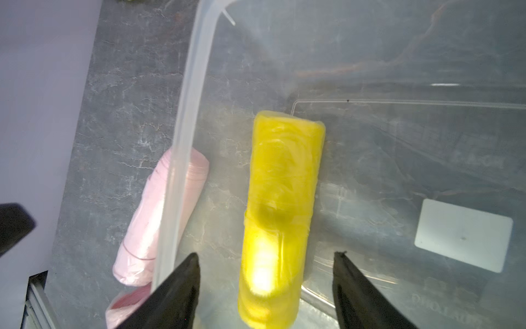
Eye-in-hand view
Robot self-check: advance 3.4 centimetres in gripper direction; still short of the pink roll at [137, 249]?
yes

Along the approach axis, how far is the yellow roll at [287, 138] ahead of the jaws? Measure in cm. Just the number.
4.3

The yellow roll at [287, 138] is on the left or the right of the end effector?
right

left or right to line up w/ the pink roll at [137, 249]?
left

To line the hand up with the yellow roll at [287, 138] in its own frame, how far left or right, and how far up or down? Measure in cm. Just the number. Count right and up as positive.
(1.4, 4.9)

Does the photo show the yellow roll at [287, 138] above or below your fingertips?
above

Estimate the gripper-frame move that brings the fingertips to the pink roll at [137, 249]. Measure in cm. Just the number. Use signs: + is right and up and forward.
(-12.0, -6.0, 5.7)

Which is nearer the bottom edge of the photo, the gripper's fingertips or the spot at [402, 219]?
the gripper's fingertips

